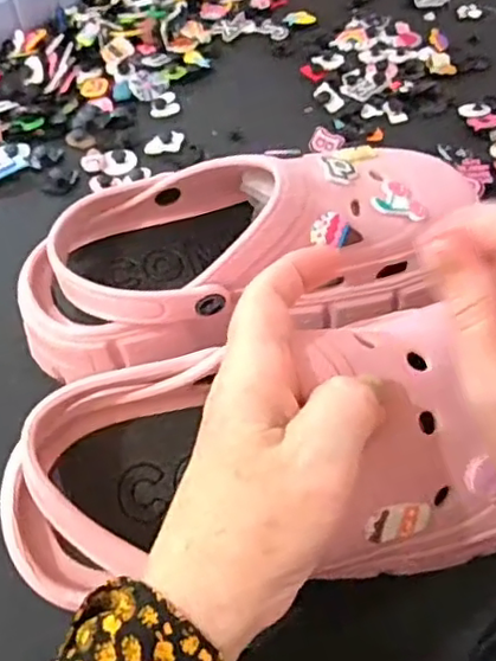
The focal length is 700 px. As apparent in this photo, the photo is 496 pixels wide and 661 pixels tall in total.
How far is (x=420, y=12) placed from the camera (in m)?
0.662

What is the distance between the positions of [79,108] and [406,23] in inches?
12.41

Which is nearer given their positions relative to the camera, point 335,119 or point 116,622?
point 116,622

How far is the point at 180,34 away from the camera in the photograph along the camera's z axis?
628 mm

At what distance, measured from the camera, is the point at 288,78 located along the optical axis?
0.601m

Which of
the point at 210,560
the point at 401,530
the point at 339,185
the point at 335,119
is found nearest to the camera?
the point at 210,560

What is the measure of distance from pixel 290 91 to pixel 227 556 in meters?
0.465

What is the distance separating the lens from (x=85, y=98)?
0.574 m

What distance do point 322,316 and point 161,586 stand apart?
0.648ft

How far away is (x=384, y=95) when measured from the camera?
1.886ft

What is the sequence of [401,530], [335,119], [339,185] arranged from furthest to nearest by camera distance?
[335,119]
[339,185]
[401,530]

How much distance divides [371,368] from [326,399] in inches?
1.76

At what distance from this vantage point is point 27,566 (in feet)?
0.938

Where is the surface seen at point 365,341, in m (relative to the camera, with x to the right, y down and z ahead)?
(0.046, 0.004, 0.278)

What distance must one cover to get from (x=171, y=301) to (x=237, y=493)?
0.486 feet

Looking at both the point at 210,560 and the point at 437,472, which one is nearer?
the point at 210,560

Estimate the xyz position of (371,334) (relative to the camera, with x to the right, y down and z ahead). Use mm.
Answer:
(49, 1, 281)

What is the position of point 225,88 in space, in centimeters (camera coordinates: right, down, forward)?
(-1.9, -20.9, 59.6)

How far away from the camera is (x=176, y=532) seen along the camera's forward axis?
0.739 feet

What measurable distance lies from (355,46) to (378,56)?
0.084ft

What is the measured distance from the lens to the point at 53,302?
0.372 meters

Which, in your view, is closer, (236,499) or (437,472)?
(236,499)

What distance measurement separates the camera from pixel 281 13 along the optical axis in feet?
2.152
